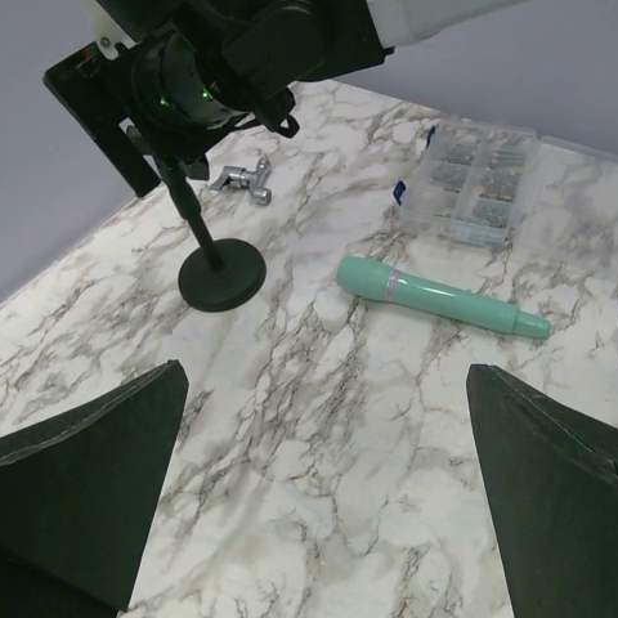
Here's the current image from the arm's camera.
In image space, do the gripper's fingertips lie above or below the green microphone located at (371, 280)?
Below
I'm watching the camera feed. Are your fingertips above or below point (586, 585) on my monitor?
Above
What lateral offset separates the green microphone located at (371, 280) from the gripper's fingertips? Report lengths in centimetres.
Right by 2.9 centimeters
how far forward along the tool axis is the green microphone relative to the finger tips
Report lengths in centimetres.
30.6 centimeters
